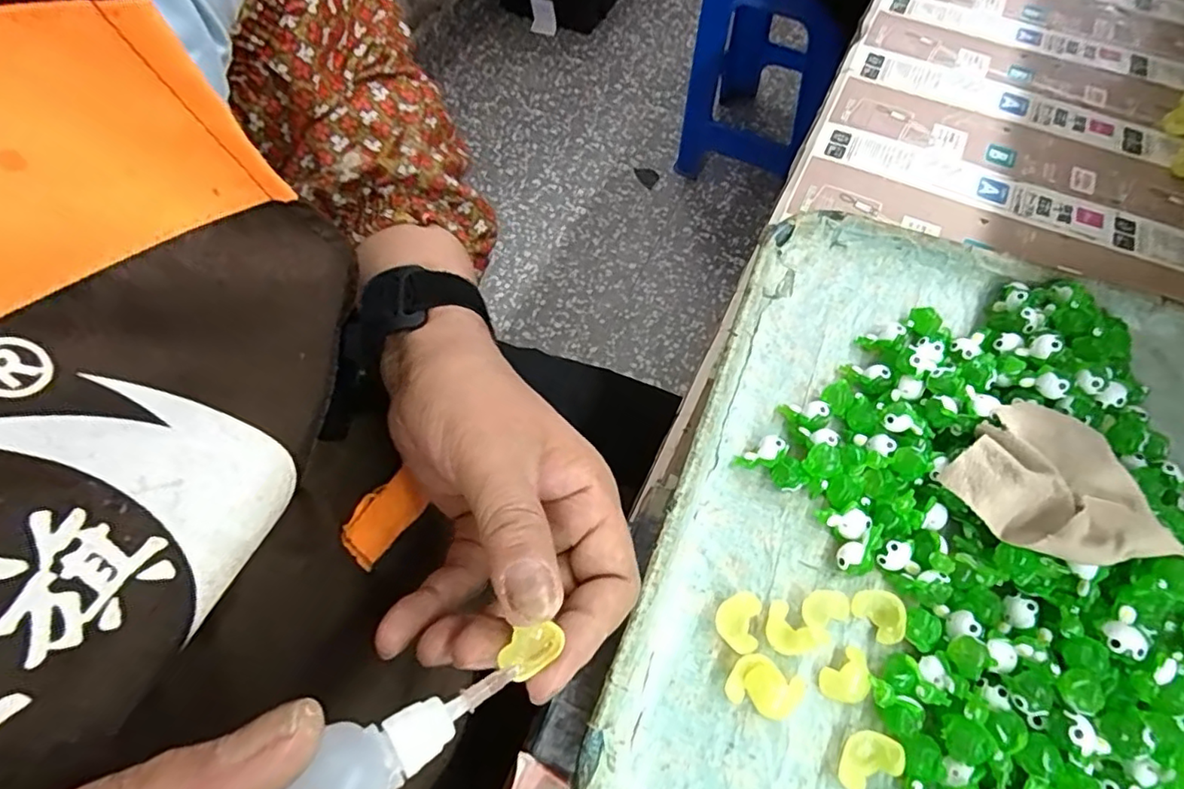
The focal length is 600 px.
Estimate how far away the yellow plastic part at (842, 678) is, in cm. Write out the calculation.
Opposite edges: (849, 646), (849, 704)
Actual size ≈ 2.4 cm
Apparent size = 704 − 646 = 58 px
Depth = focal length × actual size / apparent size = 600 × 2.4 / 58 = 24.8 cm
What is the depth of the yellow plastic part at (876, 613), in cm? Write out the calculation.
Opposite edges: (851, 612), (907, 613)
Actual size ≈ 2.4 cm
Apparent size = √((907 − 851)² + (613 − 612)²) = 56 px
Depth = focal length × actual size / apparent size = 600 × 2.4 / 56 = 25.7 cm
